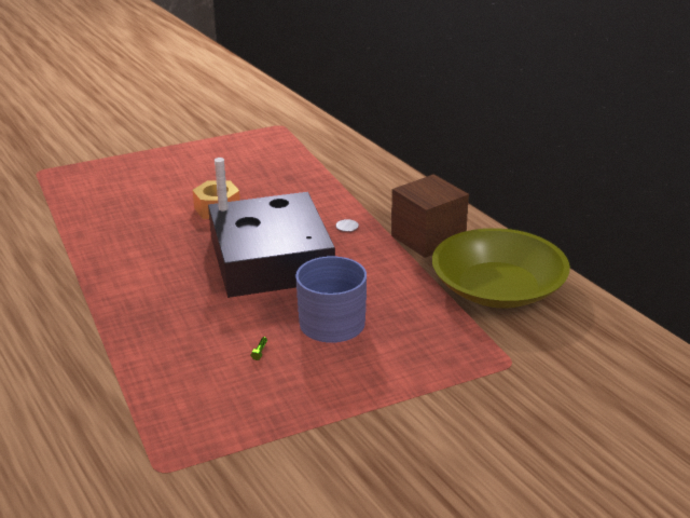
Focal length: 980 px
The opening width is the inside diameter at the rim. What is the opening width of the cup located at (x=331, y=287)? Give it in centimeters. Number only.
5

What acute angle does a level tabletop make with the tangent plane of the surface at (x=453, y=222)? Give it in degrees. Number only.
90

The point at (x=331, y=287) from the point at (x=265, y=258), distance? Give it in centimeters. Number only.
6

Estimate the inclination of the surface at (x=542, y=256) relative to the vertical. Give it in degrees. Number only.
42

